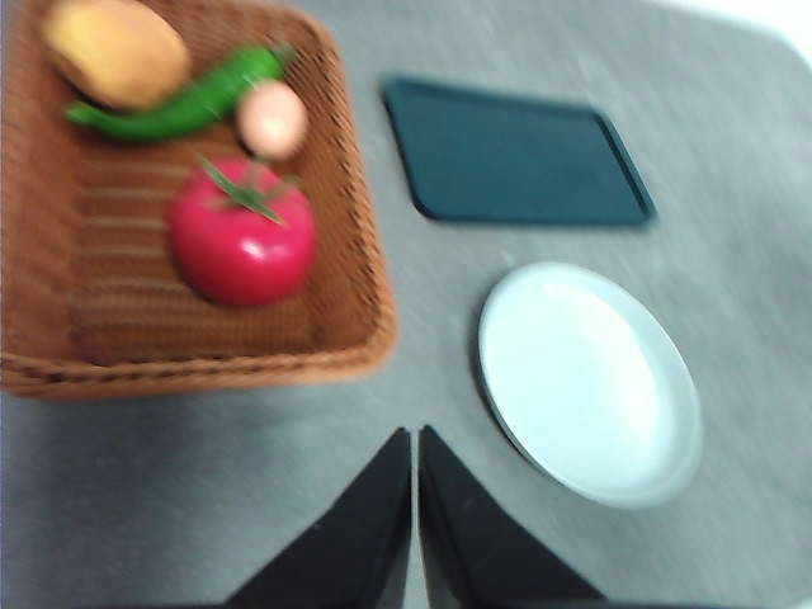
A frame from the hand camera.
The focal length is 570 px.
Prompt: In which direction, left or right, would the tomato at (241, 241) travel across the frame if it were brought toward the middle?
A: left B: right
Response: B: right

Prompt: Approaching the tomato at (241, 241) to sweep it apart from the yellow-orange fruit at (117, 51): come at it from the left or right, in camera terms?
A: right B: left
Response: B: left

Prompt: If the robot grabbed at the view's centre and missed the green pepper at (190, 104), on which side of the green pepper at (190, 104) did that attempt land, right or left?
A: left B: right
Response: B: right

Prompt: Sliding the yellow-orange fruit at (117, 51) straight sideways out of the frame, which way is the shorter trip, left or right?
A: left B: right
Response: A: left

